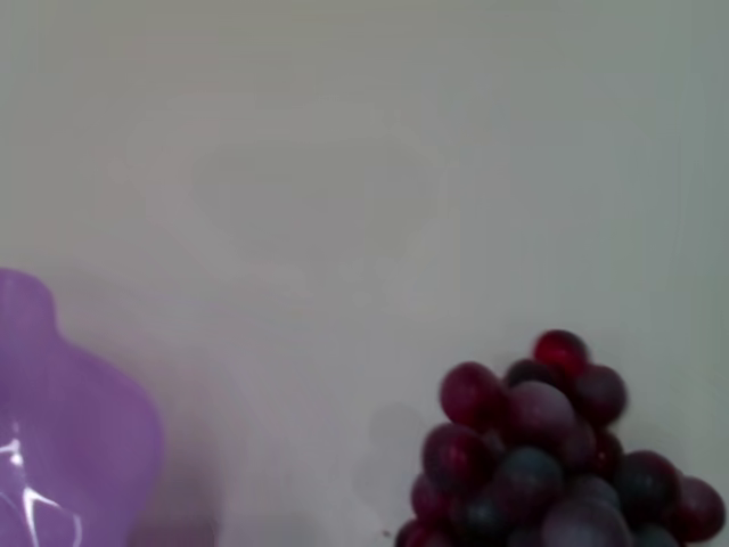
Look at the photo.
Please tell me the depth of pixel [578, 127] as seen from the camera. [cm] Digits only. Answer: 32.1
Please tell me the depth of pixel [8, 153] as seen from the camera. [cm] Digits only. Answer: 35.7
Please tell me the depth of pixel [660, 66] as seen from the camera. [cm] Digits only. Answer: 33.5
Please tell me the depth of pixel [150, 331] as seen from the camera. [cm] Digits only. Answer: 29.0
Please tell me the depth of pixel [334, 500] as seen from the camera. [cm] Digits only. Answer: 24.3
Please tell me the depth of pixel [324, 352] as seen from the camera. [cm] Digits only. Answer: 27.4
